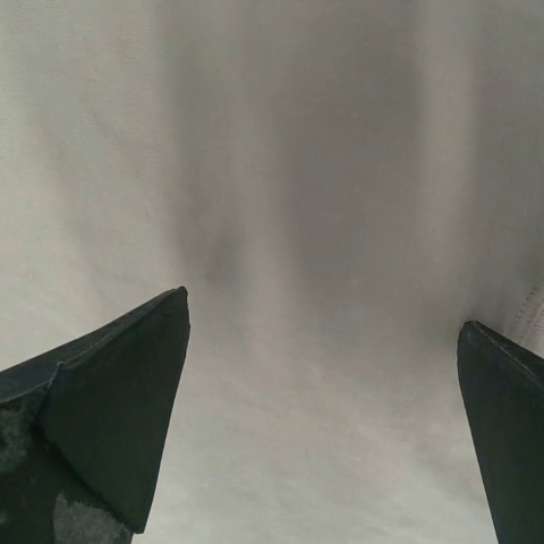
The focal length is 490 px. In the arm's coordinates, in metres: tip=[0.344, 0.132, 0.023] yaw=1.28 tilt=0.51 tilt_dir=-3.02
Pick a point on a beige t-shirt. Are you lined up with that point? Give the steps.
Beige t-shirt: at (396, 169)
Spot straight below the gripper: (324, 312)
Offset right in the image ≈ 0.020 m
Offset up in the image ≈ 0.048 m
Image right, in the arm's axes = (cos(yaw), sin(yaw)) = (cos(1.28), sin(1.28)) = (0.287, 0.958)
Image up, in the arm's axes = (-sin(yaw), cos(yaw)) = (-0.958, 0.287)
Move = offset right * image right + offset up * image up = 0.020 * (0.287, 0.958) + 0.048 * (-0.958, 0.287) = (-0.040, 0.033) m
New position = tip + move = (0.344, 0.132) + (-0.040, 0.033) = (0.304, 0.165) m
Length of the move = sqrt((-0.040)^2 + 0.033^2) = 0.052 m
Lined up (within 0.02 m)? 0.052 >= 0.02, so no
